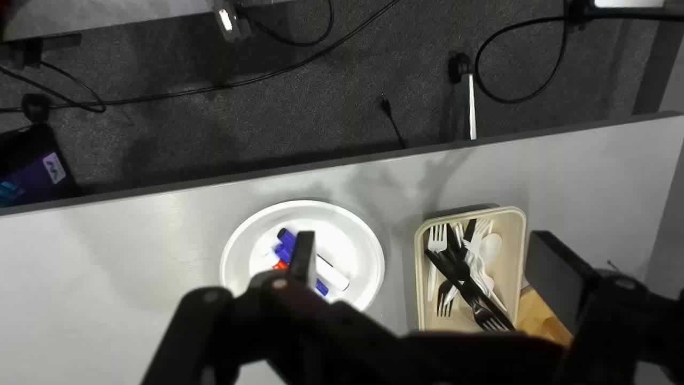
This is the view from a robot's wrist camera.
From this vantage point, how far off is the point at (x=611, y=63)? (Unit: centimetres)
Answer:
approx. 125.0 cm
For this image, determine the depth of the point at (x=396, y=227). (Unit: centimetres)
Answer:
approx. 55.6 cm
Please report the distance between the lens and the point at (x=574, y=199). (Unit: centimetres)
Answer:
approx. 57.3 cm
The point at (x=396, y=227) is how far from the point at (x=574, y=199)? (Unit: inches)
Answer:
approx. 10.5 in
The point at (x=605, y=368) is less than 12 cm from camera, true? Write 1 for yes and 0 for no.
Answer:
1
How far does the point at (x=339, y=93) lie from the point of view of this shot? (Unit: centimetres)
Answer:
approx. 119.4 cm
